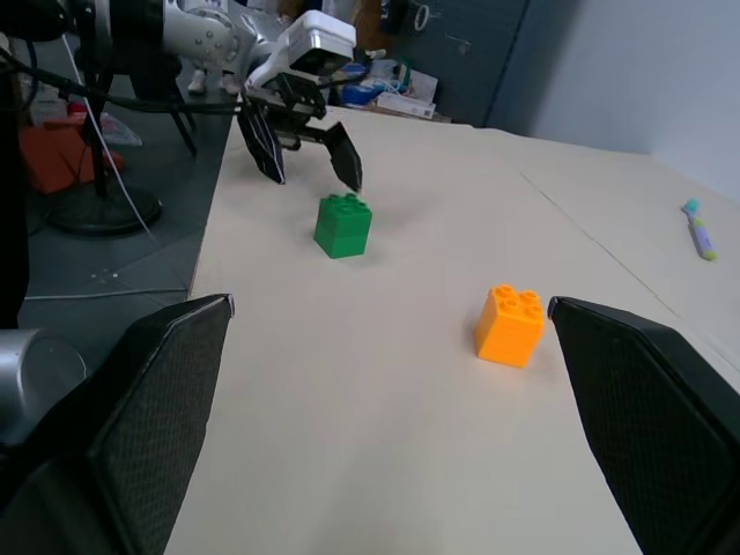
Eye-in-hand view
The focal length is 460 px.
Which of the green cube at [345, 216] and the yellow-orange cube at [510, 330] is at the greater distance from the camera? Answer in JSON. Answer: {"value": "green cube"}
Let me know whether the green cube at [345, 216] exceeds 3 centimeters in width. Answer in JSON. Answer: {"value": true}
